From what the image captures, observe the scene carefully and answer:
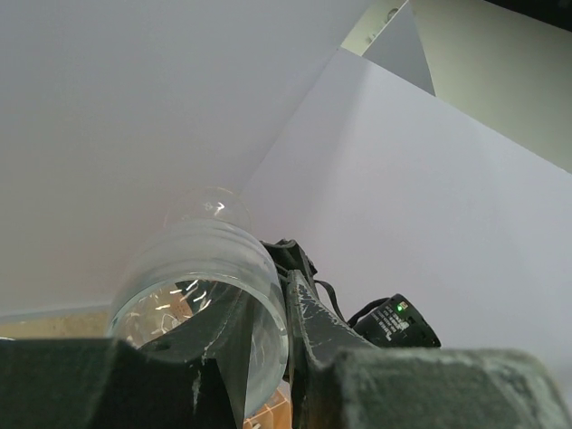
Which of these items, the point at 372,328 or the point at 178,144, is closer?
the point at 372,328

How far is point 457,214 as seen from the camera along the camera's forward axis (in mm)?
828

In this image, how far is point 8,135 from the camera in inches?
21.28

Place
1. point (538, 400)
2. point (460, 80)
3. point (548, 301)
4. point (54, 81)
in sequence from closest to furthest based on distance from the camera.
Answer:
point (538, 400), point (54, 81), point (548, 301), point (460, 80)

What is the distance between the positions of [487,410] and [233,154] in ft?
3.118

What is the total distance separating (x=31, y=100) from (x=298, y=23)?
1.906ft

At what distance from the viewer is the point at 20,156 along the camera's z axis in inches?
22.42

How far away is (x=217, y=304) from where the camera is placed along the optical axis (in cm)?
10.2

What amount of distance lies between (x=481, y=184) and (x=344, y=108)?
0.404 meters

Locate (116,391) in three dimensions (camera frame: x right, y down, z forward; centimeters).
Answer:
(-1.7, 1.8, 3.5)

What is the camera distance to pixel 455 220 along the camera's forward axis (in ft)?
2.716

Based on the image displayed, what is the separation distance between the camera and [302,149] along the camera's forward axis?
101.2 centimetres

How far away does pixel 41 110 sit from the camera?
1.810 feet

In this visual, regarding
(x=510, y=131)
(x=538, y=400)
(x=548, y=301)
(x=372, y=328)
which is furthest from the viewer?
(x=510, y=131)

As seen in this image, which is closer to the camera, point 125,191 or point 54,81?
point 54,81

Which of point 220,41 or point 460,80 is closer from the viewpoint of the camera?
point 220,41

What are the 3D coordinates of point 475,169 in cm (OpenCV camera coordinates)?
(45.0, -10.6, 82.5)

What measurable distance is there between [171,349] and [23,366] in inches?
1.56

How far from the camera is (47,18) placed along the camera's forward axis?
19.22 inches

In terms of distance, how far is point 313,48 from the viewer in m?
0.922

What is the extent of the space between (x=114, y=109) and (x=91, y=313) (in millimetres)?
511

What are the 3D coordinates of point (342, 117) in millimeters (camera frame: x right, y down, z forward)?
(157, -269, 974)

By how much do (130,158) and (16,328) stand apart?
407 millimetres
